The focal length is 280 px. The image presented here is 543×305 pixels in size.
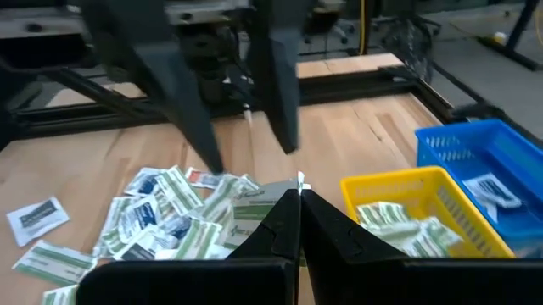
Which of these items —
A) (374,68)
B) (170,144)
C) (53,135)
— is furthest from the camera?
(374,68)

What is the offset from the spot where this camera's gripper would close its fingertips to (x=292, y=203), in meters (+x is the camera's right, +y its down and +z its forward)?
(-0.006, -0.002, -0.020)

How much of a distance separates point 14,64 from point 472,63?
9.885ft

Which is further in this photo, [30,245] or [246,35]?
[30,245]

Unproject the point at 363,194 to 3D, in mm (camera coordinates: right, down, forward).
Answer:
(92, 45, 291)

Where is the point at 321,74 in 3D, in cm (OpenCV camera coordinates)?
(9.6, -16.7, 58.6)

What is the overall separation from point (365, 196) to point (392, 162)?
0.112 meters

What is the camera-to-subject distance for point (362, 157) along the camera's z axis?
0.389 meters

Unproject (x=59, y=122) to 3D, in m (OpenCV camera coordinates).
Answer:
(-0.381, -0.052, 0.476)

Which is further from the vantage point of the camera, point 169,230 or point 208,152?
point 169,230

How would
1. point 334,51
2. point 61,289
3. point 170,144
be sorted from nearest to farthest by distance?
point 61,289, point 170,144, point 334,51

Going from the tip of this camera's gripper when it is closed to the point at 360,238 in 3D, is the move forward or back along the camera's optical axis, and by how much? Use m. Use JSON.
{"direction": "back", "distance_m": 0.043}

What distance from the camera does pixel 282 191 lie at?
4.85 inches

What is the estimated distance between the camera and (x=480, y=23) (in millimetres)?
2954

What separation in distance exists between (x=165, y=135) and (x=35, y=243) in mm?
218

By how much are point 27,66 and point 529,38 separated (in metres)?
3.705

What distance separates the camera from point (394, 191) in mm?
295

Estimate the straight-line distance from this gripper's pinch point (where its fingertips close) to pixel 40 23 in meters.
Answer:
0.128

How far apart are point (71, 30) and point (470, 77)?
8.990 feet

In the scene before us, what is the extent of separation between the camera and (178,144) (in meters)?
0.435

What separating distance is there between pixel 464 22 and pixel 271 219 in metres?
3.873

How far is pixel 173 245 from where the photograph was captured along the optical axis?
291 millimetres

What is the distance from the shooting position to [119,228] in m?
0.316

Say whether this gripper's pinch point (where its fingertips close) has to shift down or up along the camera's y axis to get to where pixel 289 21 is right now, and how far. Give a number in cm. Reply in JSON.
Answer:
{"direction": "up", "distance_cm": 8.1}

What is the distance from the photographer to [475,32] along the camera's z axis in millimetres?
2759

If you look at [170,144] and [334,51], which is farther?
[334,51]

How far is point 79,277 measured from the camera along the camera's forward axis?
27.6cm
